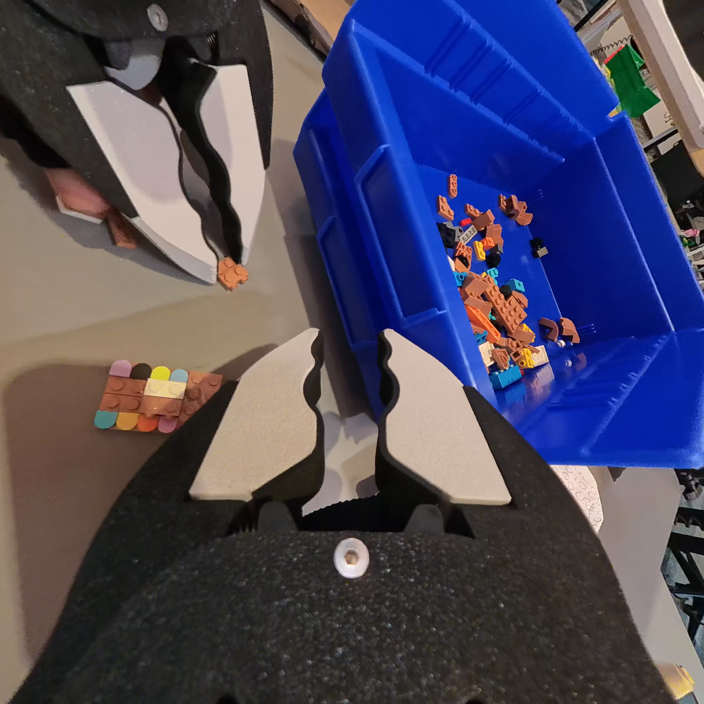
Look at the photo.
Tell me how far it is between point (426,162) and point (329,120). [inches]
About 3.7 inches, straight-line.

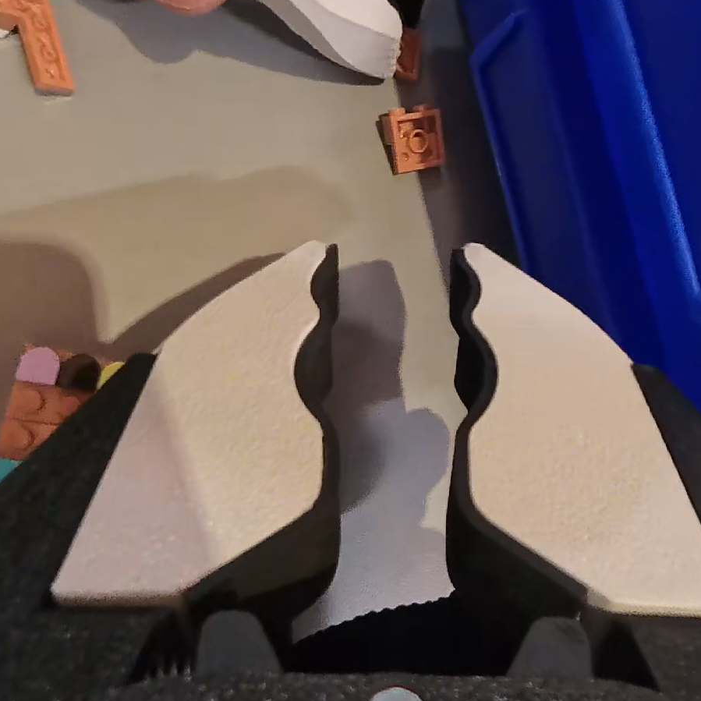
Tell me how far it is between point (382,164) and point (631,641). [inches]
About 5.7 inches, straight-line.

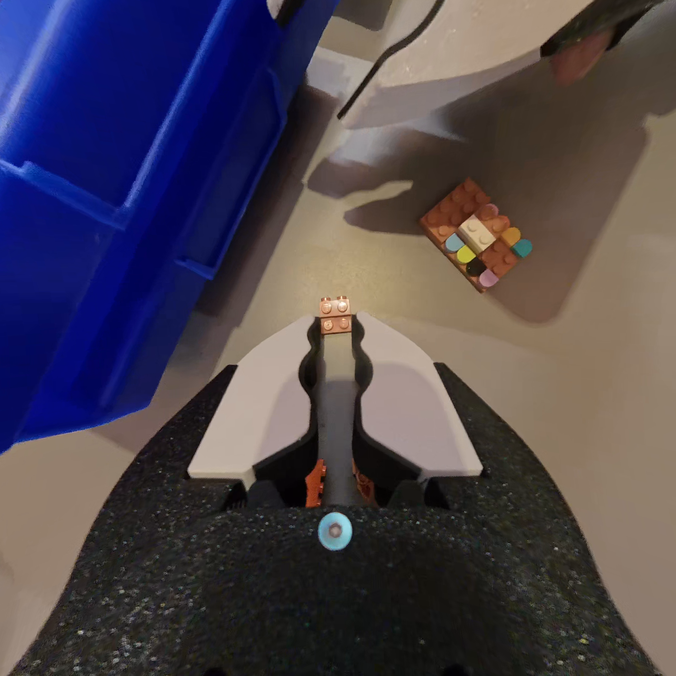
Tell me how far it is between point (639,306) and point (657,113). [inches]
About 4.0 inches, straight-line.

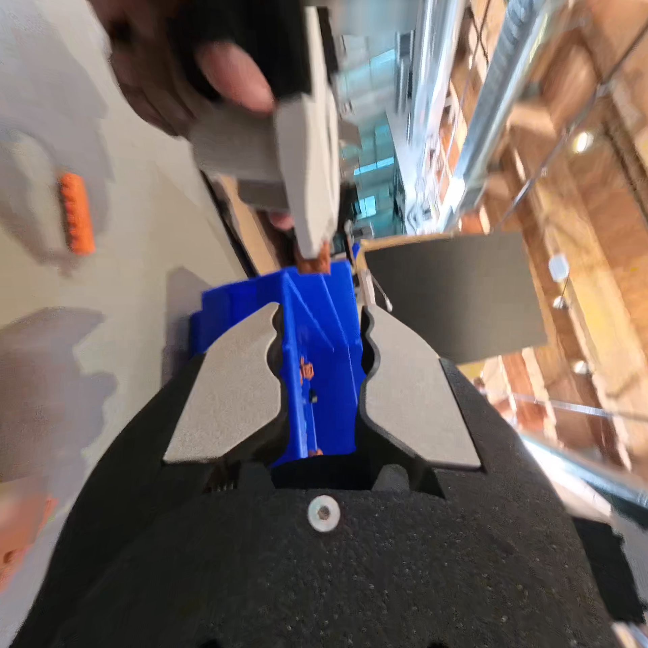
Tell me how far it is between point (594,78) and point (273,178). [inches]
About 168.0 inches, straight-line.

